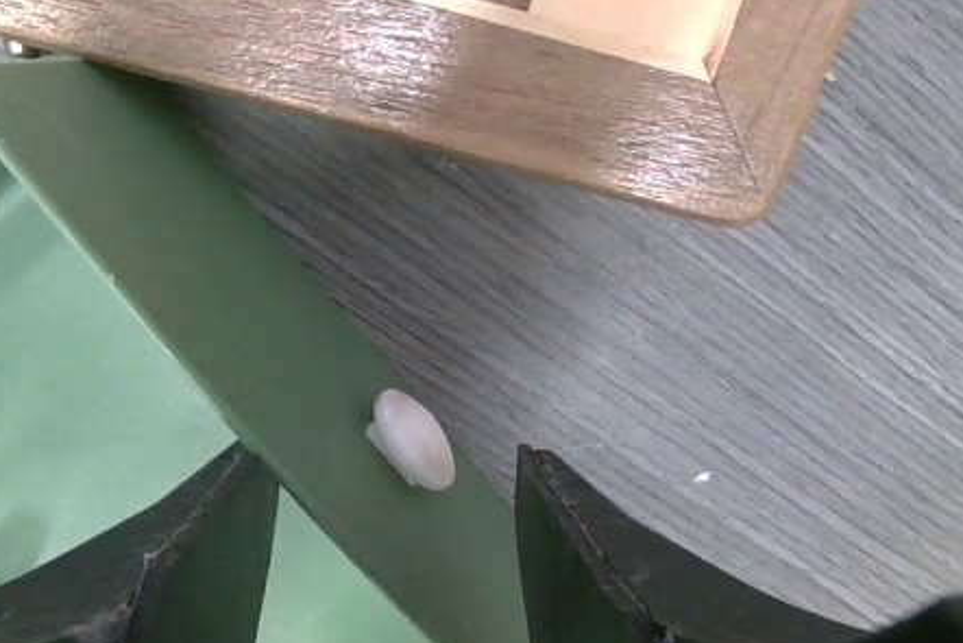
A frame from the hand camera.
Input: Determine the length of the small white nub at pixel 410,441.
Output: 2.2 cm
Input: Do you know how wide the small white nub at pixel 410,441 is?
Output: 1.2 cm
